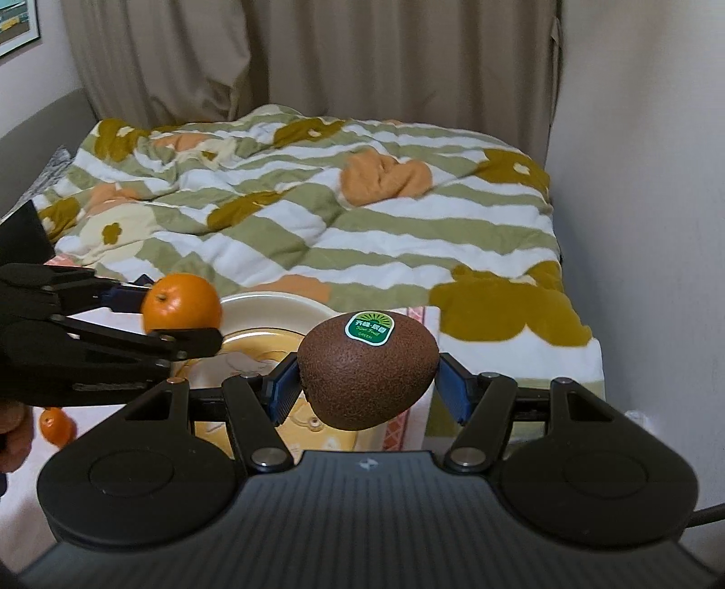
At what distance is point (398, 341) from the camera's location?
12.1 centimetres

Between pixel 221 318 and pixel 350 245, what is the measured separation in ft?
1.56

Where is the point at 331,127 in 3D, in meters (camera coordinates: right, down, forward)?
(-0.117, -0.509, 1.062)

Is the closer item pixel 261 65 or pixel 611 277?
pixel 611 277

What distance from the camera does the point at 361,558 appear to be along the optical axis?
0.04m

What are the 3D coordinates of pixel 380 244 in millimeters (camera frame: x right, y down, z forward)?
(26, -66, 655)

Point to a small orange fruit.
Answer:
(57, 426)

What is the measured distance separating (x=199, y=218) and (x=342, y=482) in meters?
0.79

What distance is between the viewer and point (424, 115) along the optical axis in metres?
1.18

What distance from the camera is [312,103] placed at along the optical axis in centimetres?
122.6

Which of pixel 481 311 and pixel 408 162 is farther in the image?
pixel 408 162

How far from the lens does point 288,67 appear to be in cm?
109.7

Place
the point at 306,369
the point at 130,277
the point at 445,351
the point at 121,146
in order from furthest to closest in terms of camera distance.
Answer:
the point at 121,146 > the point at 130,277 > the point at 445,351 > the point at 306,369

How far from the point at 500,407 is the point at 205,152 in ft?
3.67

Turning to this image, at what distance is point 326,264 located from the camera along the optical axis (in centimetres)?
62.1

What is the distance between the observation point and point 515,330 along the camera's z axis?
0.37 meters

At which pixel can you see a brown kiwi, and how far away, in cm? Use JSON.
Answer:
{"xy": [368, 369], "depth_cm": 11.4}

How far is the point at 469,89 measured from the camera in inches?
42.29

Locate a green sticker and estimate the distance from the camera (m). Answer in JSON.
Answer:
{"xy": [368, 327], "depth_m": 0.125}

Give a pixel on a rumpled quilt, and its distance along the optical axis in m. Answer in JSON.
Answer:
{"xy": [317, 218], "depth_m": 0.686}

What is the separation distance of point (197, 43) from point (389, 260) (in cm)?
115.5
